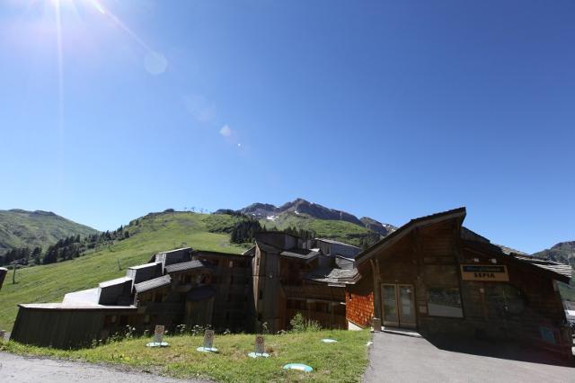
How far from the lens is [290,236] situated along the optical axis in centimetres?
4600

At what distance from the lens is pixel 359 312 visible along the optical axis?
20.0m

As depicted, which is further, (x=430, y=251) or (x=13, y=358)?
(x=430, y=251)

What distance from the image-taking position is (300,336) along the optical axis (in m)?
15.0

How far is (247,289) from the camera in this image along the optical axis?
4288 cm

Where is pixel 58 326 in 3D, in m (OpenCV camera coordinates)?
(-20.29, 12.00, 23.89)

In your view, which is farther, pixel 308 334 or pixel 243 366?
pixel 308 334

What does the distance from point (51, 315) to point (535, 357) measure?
34.2 meters

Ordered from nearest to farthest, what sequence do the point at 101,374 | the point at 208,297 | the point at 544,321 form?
the point at 101,374, the point at 544,321, the point at 208,297

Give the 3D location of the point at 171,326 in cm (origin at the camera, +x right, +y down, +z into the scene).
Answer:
(-1477, 1717, 3419)

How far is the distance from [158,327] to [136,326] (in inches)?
866

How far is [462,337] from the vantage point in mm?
14211

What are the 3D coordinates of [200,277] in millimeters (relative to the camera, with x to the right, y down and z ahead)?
(-12487, 12358, 38781)

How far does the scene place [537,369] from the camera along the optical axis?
392 inches

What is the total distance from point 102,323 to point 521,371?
33.5m

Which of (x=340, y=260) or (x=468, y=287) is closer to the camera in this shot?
(x=468, y=287)

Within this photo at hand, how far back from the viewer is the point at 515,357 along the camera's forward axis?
11367 mm

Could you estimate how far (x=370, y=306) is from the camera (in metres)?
17.8

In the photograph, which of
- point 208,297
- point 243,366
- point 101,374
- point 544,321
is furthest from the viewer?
point 208,297

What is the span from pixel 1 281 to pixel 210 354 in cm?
918

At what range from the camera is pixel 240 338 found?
16859 millimetres

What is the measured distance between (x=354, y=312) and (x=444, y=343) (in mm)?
8828

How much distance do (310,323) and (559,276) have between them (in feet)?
49.3
